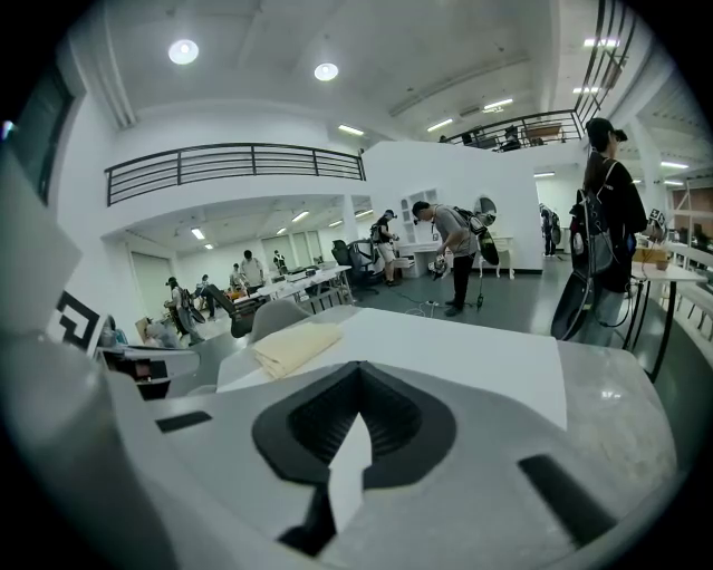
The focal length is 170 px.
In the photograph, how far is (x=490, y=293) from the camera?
7.063 feet

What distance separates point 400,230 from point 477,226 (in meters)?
2.669

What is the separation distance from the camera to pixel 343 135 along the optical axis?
18.139ft

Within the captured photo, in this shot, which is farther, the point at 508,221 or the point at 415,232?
the point at 415,232

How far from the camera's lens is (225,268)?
18.570 ft

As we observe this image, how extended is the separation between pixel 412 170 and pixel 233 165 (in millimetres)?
3993

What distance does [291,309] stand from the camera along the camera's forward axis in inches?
42.59

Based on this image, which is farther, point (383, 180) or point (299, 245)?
point (299, 245)

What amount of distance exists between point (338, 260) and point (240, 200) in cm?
232.9

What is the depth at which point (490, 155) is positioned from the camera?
217.9 cm

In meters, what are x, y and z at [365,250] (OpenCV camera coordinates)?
(0.211, -0.819, 3.920)

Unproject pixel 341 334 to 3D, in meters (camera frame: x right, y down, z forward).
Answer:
(-0.054, 0.182, 0.610)

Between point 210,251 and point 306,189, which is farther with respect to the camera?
point 210,251

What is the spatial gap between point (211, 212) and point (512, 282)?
5929 millimetres

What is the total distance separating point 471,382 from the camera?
0.289 m

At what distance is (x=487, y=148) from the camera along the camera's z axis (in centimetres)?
308.9

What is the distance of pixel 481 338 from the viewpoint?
40.6cm

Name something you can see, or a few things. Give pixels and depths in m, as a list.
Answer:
- pants (296, 346): 0.547 m
